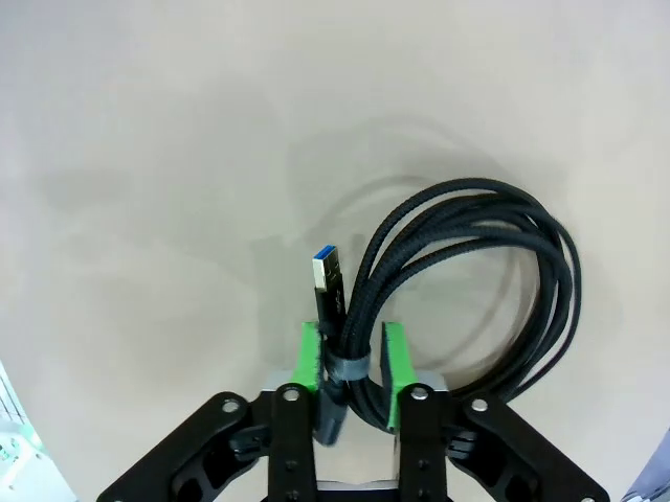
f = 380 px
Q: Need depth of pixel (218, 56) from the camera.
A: It's 5.4 in away.
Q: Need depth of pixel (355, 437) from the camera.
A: It's 8.2 in away.
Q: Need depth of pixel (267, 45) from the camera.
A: It's 5.4 in away.
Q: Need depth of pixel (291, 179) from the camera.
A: It's 6.2 in away.
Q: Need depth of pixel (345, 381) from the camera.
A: It's 5.6 in away.
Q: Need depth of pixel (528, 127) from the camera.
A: It's 6.0 in away.
